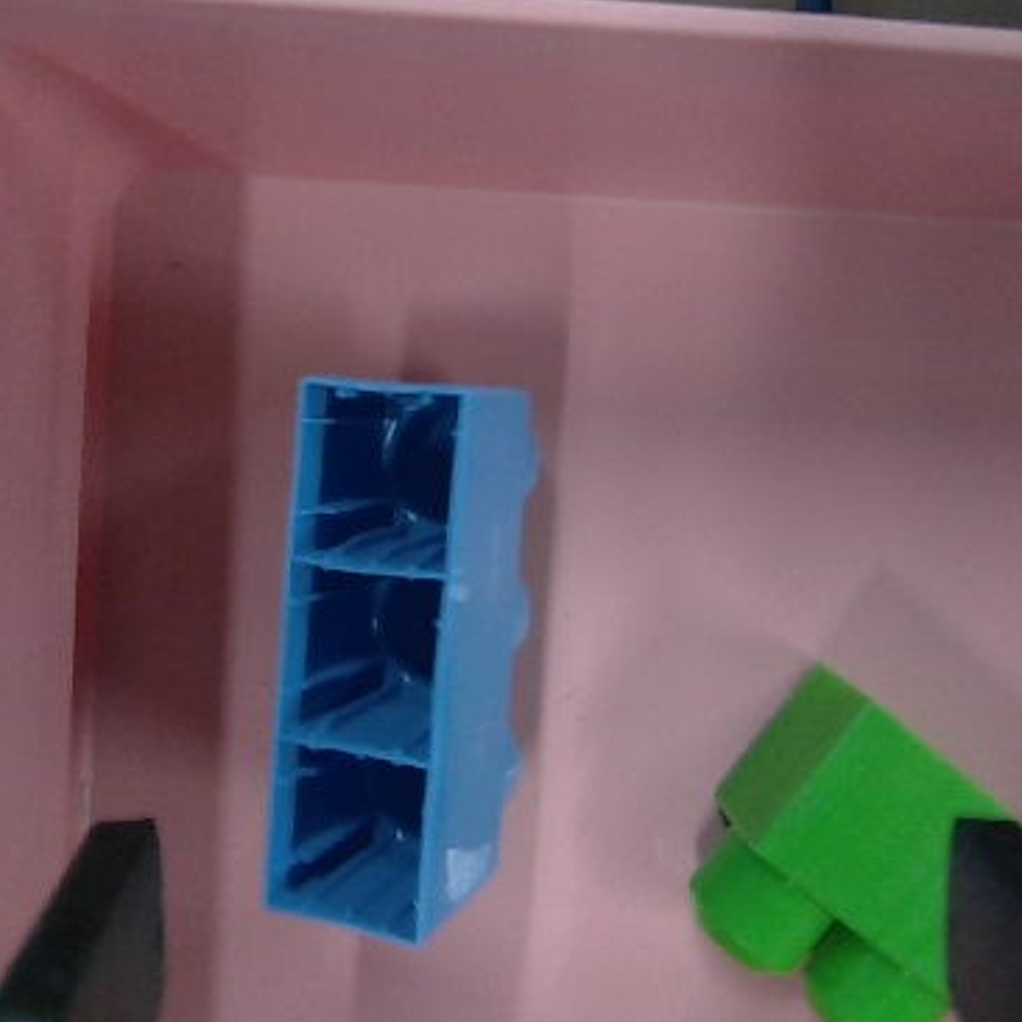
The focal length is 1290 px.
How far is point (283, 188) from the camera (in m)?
0.278
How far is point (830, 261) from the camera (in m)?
0.289
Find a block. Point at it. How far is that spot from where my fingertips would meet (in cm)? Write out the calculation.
Where the fingertips would meet: pixel (565, 838), depth ≈ 16.0 cm
Block: pixel (397, 495), depth ≈ 26.3 cm
Forward = object depth − fingertip depth = 26.3 − 16.0 = 10.3 cm
Right of the fingertips ≈ -2.6 cm
Down from the fingertips ≈ -3.3 cm
Straight-line distance = √(forward² + right² + down²) = √(10.3² + (-2.6)² + (-3.3)²) = 11.1 cm
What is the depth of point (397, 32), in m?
0.181
